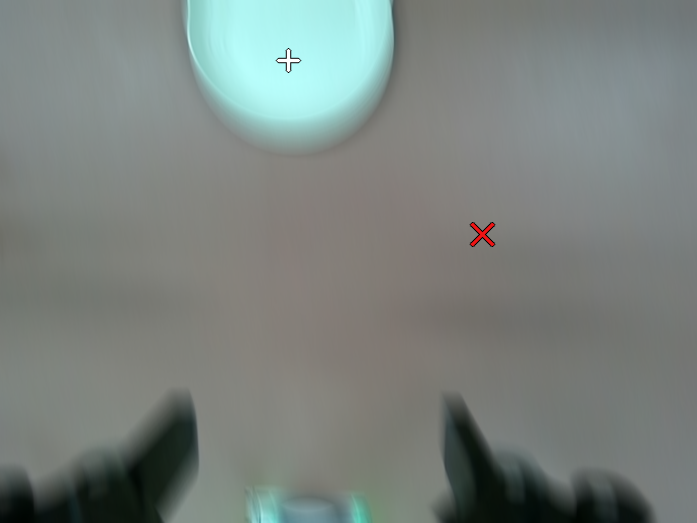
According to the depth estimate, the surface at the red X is 21.4 in from the camera.
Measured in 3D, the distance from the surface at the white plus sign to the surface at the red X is 12.5 in.
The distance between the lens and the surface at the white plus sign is 19.1 in.
